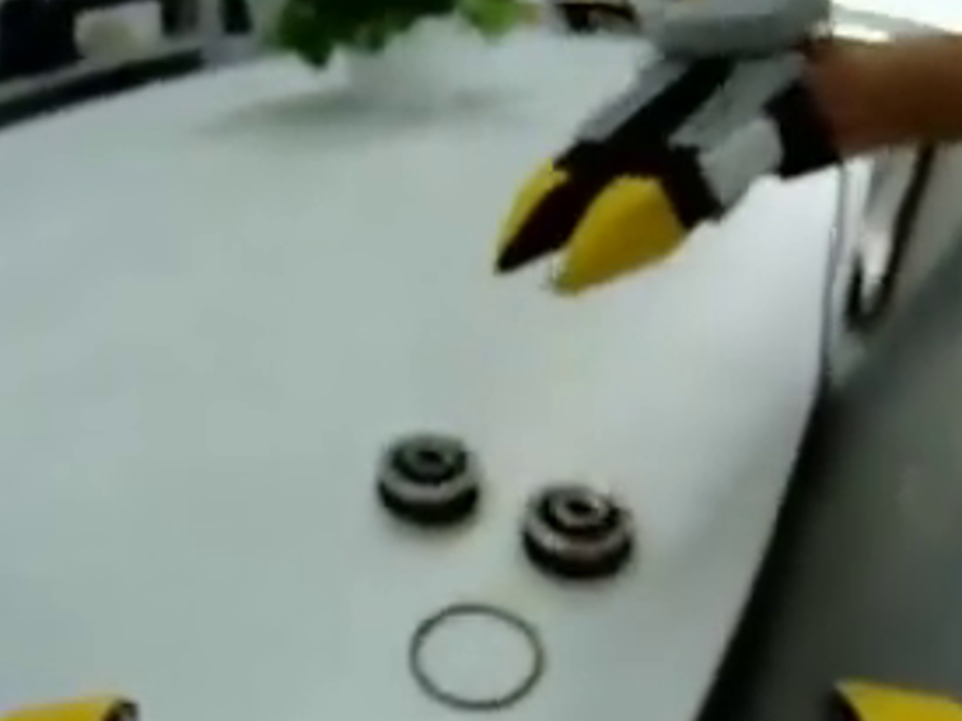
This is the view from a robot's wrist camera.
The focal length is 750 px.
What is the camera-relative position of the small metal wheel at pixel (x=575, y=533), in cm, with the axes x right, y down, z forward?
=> (4.1, 6.4, 26.8)
